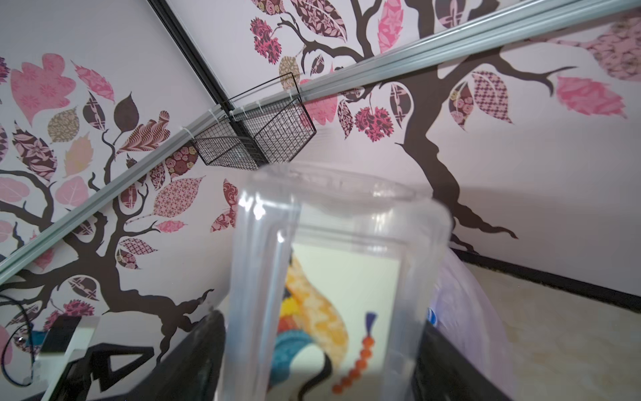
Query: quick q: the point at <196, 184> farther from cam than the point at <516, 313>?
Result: yep
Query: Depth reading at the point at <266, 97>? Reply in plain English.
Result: Estimated at 58.5 centimetres.
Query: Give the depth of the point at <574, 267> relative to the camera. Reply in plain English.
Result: I'd say 39.3 centimetres.
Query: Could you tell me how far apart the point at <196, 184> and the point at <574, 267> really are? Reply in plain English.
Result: Just about 89.6 centimetres.
